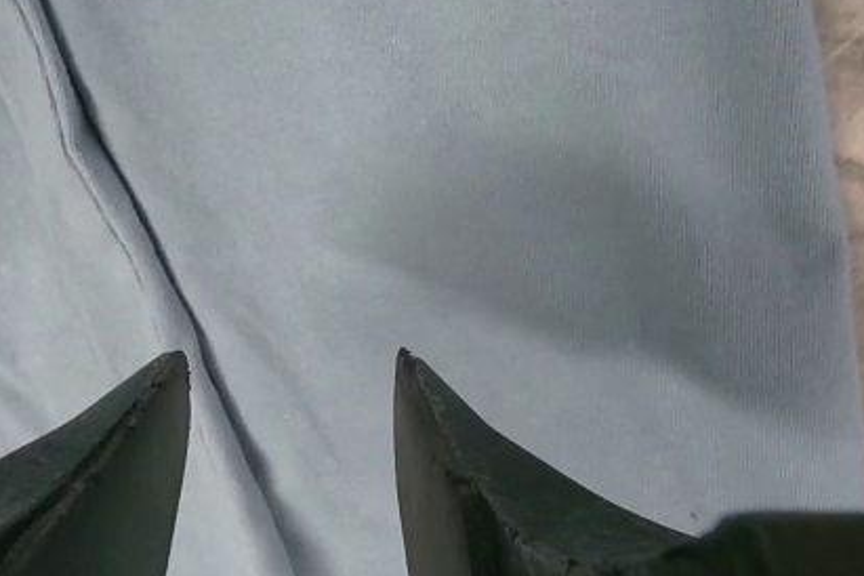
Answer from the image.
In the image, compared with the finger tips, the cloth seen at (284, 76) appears higher.
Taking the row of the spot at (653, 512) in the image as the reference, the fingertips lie above it.
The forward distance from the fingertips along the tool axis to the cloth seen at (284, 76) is 60 mm.
